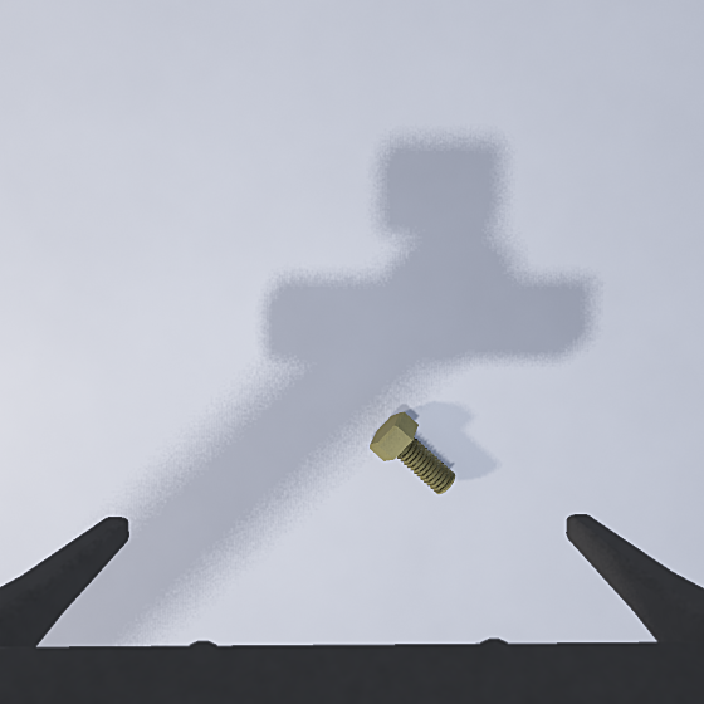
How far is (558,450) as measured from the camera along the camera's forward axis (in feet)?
0.878

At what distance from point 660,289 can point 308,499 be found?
23.7cm

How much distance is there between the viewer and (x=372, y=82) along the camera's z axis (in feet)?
0.816

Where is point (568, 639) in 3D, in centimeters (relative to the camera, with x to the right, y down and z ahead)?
(13.4, 17.7, 27.9)

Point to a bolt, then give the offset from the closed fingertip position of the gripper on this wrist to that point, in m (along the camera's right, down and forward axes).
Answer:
(411, 451), offset (0.034, 0.013, 0.140)

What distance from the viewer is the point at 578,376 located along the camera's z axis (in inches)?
10.36

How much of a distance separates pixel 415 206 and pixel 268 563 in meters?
0.229

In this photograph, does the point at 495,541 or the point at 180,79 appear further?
the point at 495,541

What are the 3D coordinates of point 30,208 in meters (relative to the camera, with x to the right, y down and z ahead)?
(-0.183, -0.082, 0.257)

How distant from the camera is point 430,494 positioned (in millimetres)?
271

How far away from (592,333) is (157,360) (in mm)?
253

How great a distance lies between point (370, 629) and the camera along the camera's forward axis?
0.919 feet

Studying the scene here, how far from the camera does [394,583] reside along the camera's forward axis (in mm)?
277

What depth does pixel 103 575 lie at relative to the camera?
0.914 feet

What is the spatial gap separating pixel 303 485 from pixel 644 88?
294 mm

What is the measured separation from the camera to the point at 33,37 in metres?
0.248

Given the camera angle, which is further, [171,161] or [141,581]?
[141,581]
